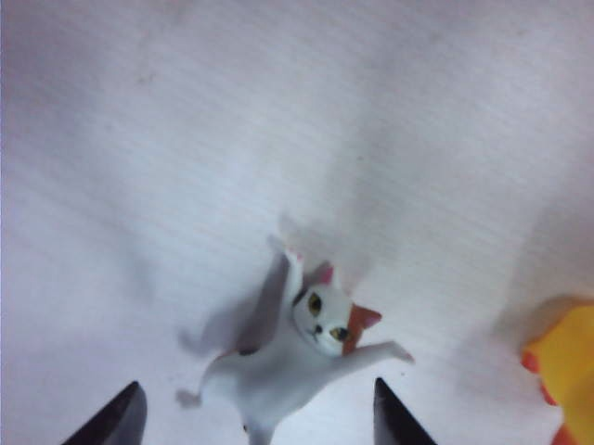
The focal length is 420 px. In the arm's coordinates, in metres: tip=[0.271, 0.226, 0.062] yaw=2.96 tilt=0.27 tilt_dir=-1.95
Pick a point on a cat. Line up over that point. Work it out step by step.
Cat: at (257, 422)
Going straight down, the gripper lands at: (268, 320)
Gap right in the picture ≈ -0.003 m
Gap up in the picture ≈ -0.023 m
Picture right, in the arm's axes = (cos(yaw), sin(yaw)) = (cos(2.96), sin(2.96)) = (-0.984, 0.181)
Picture up, in the arm's axes = (-sin(yaw), cos(yaw)) = (-0.181, -0.984)
Move = gap right · picture right + gap up · picture up = -0.003 · (-0.984, 0.181) + (-0.023) · (-0.181, -0.984) = (0.007, 0.022) m
New position = tip + move = (0.271, 0.226) + (0.007, 0.022) = (0.278, 0.248) m
Length of the move = √(0.007² + 0.022²) = 0.023 m
Lined up already (within 0.02 m)? 0.023 ≥ 0.02, so no
